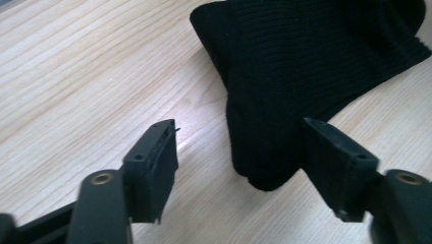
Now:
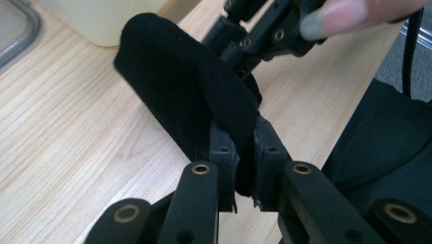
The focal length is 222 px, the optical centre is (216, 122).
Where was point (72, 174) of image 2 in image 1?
[126, 111]
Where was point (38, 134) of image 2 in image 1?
[92, 57]
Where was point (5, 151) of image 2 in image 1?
[52, 70]
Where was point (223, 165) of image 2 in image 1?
on the gripper
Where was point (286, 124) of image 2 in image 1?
[398, 103]
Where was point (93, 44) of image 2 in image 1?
out of view
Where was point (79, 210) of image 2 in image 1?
hidden
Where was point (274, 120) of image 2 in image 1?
[383, 96]
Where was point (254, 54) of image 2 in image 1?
moved
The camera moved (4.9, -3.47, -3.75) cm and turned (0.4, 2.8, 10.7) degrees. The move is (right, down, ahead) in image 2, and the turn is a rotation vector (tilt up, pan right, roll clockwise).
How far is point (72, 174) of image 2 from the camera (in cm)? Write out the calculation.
Match in image 1: (126, 111)
Lens distortion: small
Corrected for the turn = (126, 111) rotated by (-0.4, -2.8, -10.7) degrees = (113, 131)
Parallax in y = 131 - 174 = -43 px
Pixels from centre = 131 - 122 = 9 px
Depth = (focal length · move down - pixels from centre · move ahead) / parallax = (222 · (-3.47) - 9 · (-3.75)) / (-43) = (-770.34 - (-33.75)) / (-43) = -736.59 / (-43) = 17.1 cm
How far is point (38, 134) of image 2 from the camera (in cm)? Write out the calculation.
Match in image 1: (92, 57)
Lens distortion: small
Corrected for the turn = (92, 57) rotated by (-0.4, -2.8, -10.7) degrees = (67, 83)
Parallax in y = 83 - 134 = -51 px
Pixels from centre = 83 - 122 = -39 px
Depth = (focal length · move down - pixels from centre · move ahead) / parallax = (222 · (-3.47) - (-39) · (-3.75)) / (-51) = (-770.34 - 146.25) / (-51) = -916.59 / (-51) = 18.0 cm
